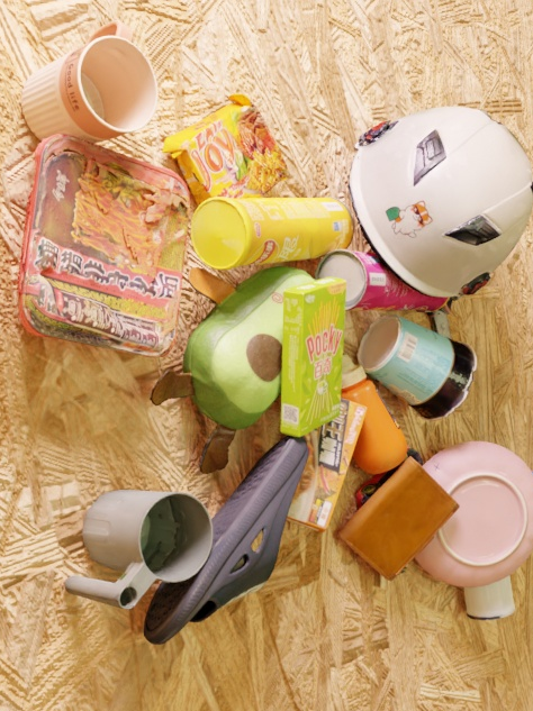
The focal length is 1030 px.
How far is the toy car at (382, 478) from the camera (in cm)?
128.3
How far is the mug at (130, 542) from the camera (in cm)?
97.3
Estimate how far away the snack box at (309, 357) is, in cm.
109.0
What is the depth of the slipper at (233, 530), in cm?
105.8
